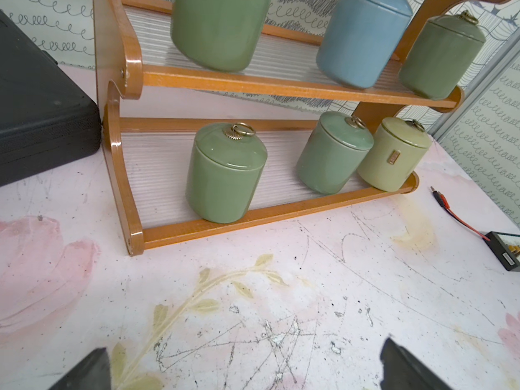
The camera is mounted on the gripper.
Prompt: How much left-right adjustment before the fingers are lined up with the light blue tea canister @ (372, 14) in inches? Answer in a sentence.
Response: To be in line with the light blue tea canister @ (372, 14), the fingertips should slide 4.6 inches right.

Prompt: Please tell me if, in the camera image, the end effector must shift up or down to be aimed at the light blue tea canister @ (372, 14). Answer in a sentence.
Response: In the camera picture, the jaws need to travel toward the light blue tea canister @ (372, 14) by going up.

Prompt: How far the fingers are from the bottom-tier sage green canister @ (402, 143) in inches? Answer in a sentence.
Response: The bottom-tier sage green canister @ (402, 143) is located 16.2 inches from the end effector's fingertips.

Prompt: How far is it, along the gripper's heading, from the fingertips to the light blue tea canister @ (372, 14) in inches? Answer in a sentence.
Response: Along the gripper's pointing direction, the light blue tea canister @ (372, 14) lies ahead of the fingertips by 9.9 inches.

